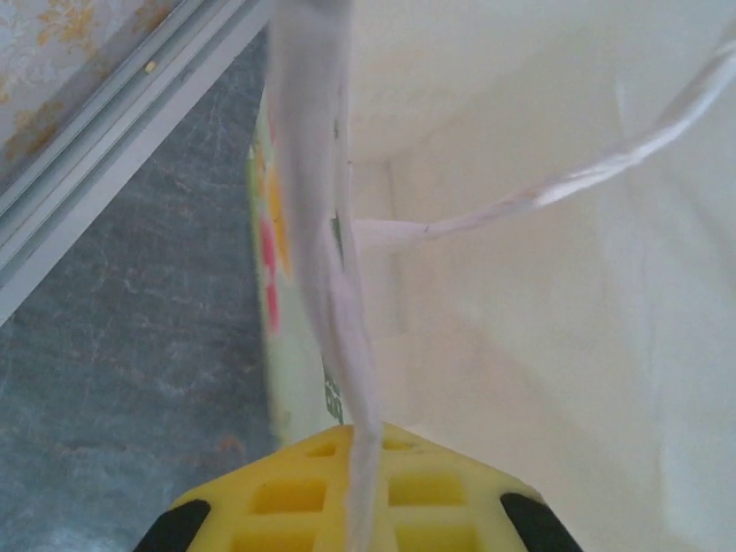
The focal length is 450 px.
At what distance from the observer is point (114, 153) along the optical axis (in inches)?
13.03

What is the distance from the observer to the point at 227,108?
1.159 feet

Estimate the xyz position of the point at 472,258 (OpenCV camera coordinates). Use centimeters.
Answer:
(7.9, -1.4, 32.7)

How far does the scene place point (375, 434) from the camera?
80mm

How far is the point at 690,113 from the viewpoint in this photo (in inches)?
12.47

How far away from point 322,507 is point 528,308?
0.284 metres

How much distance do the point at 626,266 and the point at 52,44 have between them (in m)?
0.423

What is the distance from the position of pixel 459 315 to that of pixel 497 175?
0.345 feet

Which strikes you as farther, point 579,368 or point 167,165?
point 167,165

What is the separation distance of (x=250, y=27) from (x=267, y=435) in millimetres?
325

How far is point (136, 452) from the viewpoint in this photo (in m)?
0.310

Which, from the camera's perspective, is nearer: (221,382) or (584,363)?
(584,363)

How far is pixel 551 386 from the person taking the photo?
0.306 m

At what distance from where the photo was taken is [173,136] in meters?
0.341

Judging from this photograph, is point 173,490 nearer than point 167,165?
Yes

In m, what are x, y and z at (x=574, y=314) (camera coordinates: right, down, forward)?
(0.147, 0.026, 0.313)

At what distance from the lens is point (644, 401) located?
0.294 metres

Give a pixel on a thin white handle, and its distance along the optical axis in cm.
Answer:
[598,173], 31.9 cm
